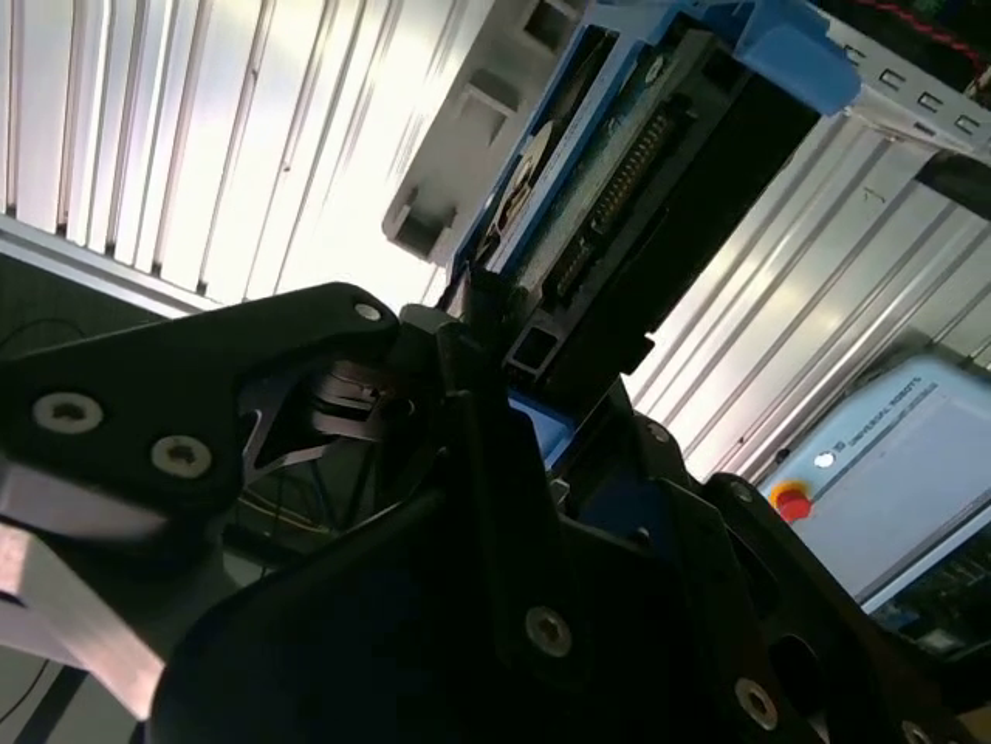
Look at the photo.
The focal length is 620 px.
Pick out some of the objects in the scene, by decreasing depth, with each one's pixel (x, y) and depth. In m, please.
1. white perforated metal bracket: [897, 98]; 0.273 m
2. blue plastic bracket: [555, 431]; 0.125 m
3. blue plastic bracket: [787, 42]; 0.092 m

